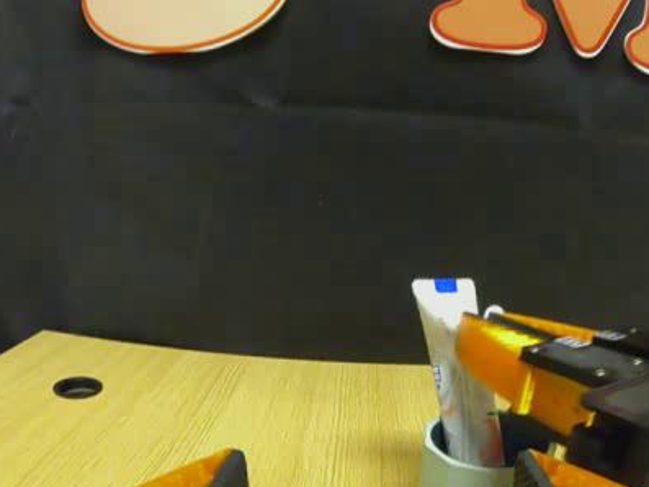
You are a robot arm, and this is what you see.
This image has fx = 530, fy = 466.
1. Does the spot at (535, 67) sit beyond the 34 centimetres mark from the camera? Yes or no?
Yes.
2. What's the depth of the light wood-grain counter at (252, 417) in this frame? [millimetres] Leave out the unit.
498
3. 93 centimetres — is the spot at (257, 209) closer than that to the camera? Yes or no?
Yes.
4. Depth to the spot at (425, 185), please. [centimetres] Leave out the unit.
56.8
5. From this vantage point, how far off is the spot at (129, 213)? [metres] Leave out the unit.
0.612
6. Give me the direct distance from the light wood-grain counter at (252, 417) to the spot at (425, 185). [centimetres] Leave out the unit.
33.7
